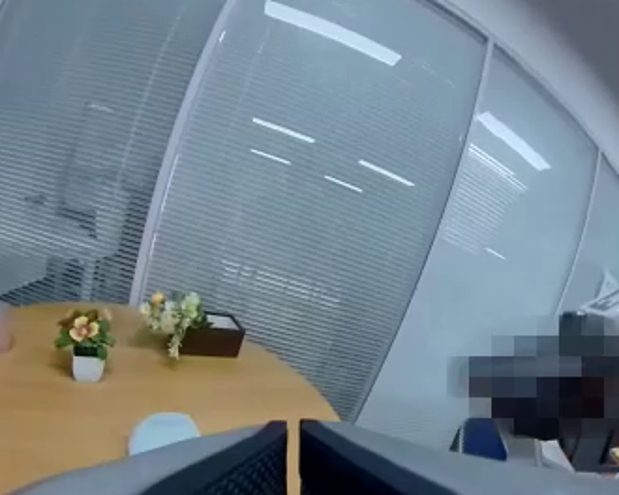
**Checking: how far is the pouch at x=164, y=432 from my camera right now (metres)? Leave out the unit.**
0.395

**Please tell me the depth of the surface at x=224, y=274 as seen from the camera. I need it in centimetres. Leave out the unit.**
106.8

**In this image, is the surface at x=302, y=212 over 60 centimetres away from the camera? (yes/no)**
yes

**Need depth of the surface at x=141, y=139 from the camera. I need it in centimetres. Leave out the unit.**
95.0

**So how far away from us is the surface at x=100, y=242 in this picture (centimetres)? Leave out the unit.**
95.5

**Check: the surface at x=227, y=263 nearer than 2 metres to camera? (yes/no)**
yes

